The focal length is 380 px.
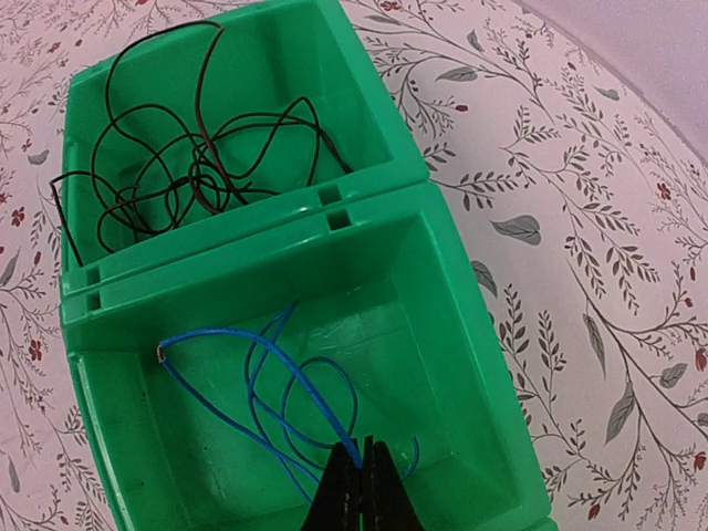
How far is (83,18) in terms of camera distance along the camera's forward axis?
0.865 feet

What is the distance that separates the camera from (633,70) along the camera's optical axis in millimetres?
255

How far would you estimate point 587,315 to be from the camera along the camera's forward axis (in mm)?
190

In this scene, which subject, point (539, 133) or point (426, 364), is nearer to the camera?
point (426, 364)

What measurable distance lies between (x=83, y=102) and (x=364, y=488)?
0.21 metres

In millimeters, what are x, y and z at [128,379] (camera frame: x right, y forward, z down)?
(-113, 159, 59)

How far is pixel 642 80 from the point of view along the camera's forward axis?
0.25 metres

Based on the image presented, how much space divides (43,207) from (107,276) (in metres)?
0.17

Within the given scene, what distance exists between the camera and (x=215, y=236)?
0.377ft

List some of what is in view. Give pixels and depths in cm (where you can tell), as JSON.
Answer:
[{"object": "green bin", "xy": [243, 227], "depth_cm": 11.6}, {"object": "blue cable", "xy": [216, 336]}]

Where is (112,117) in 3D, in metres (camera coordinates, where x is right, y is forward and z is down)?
(-0.124, 0.156, -0.074)

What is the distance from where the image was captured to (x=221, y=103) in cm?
19.2

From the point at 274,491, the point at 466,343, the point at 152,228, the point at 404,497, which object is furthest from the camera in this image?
the point at 152,228

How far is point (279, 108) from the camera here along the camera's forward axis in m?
0.21

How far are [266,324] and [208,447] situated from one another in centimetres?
7.1

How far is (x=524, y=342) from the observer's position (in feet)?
0.61

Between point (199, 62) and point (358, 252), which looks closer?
point (358, 252)

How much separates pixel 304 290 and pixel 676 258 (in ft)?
0.83
